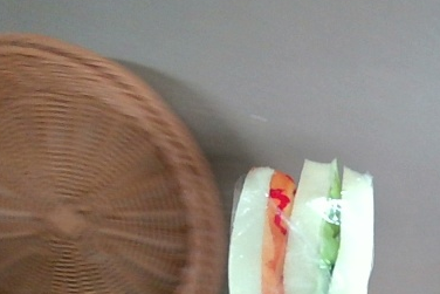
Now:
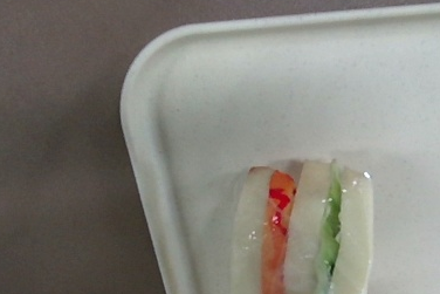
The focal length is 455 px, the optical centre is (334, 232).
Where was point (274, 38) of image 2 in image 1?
out of view
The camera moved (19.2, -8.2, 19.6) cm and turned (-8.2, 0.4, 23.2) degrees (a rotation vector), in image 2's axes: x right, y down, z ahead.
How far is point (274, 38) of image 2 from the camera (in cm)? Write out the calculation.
Match in image 1: out of view, so can't triangulate
Depth ≈ 17.4 cm
